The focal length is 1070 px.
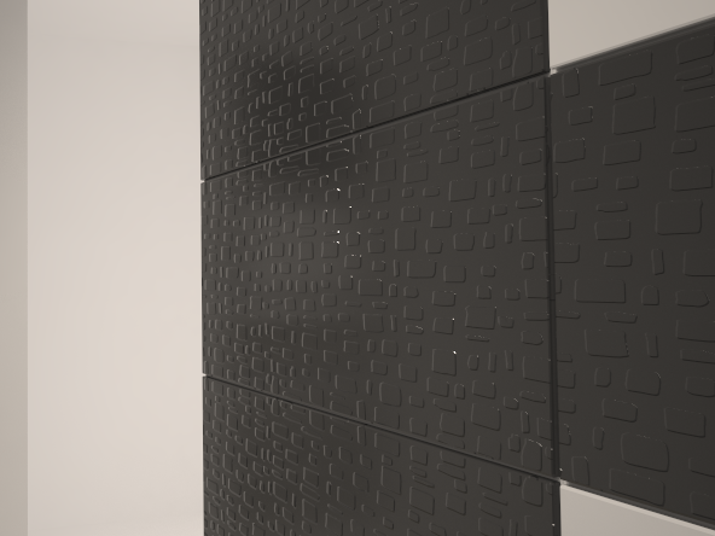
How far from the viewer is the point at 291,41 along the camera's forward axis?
47.2 inches

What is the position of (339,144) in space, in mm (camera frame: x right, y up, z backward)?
(-18, 125, -1075)

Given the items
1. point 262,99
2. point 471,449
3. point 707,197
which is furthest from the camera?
point 262,99

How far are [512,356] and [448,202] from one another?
150 millimetres

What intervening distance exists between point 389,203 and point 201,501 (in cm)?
510

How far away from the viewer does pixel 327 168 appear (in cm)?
110

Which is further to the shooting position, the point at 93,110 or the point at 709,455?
the point at 93,110

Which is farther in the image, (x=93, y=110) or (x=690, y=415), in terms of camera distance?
(x=93, y=110)

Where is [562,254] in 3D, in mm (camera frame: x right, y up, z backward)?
(138, 10, -724)

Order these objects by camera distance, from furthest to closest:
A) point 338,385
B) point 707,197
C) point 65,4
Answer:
point 65,4, point 338,385, point 707,197

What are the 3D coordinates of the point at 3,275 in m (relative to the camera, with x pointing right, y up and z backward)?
(-0.85, -0.02, -2.56)

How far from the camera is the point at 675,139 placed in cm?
62

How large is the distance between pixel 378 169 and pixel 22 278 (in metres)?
1.79

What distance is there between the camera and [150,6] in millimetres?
4948

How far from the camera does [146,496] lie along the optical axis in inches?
225

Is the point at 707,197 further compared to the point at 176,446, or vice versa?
the point at 176,446

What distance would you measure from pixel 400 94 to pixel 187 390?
197 inches

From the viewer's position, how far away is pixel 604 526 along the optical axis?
2.26ft

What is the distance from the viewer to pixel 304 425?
1.17 m

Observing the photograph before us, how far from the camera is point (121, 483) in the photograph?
5.65 m

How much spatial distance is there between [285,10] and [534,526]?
0.69m

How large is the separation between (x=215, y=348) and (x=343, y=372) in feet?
1.49

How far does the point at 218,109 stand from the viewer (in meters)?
1.47
